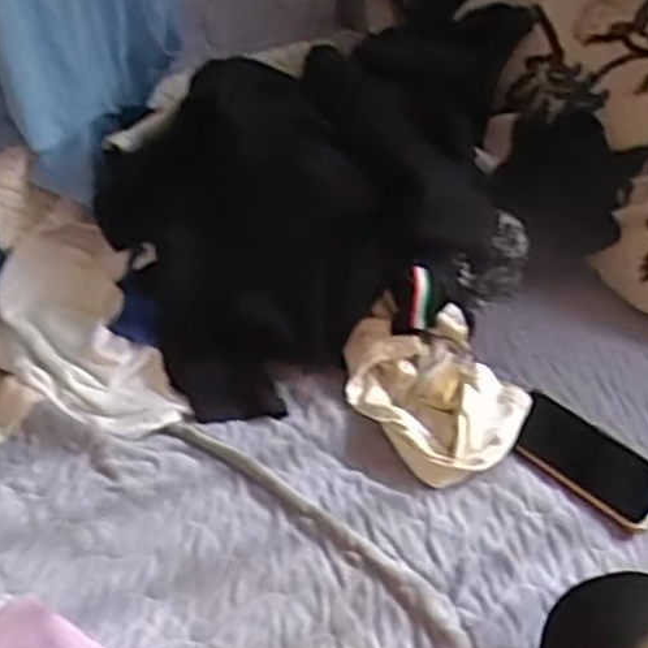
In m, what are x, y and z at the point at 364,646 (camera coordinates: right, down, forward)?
(0.029, 0.228, 0.599)

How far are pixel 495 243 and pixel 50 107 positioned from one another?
479mm

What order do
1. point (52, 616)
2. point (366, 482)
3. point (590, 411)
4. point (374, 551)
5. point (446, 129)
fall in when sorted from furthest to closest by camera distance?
1. point (446, 129)
2. point (590, 411)
3. point (366, 482)
4. point (374, 551)
5. point (52, 616)

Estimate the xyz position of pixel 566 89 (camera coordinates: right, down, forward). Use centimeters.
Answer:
(28.9, -28.0, 101.3)

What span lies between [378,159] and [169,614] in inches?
18.85

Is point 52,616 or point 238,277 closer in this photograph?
point 52,616

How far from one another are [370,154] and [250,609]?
459 millimetres

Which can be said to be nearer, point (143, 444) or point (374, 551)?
point (374, 551)

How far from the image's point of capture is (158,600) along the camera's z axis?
62.8 centimetres

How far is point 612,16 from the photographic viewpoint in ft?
3.266

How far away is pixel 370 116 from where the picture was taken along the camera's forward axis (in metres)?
0.880

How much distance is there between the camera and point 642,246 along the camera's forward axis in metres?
0.946

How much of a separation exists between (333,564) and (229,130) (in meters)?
0.403

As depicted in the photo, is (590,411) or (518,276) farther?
(518,276)

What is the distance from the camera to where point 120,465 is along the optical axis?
0.731m

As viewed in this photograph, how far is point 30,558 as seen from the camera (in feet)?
2.122

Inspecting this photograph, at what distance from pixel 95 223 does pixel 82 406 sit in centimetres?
21.8

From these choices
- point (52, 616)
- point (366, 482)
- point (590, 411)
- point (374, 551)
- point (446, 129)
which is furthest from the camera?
point (446, 129)

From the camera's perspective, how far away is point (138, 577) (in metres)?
0.643

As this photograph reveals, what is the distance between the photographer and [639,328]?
2.992 ft

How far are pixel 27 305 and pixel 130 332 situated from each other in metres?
0.121

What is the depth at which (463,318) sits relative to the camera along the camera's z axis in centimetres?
86.1

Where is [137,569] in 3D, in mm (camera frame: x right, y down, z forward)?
(-144, 188, 648)
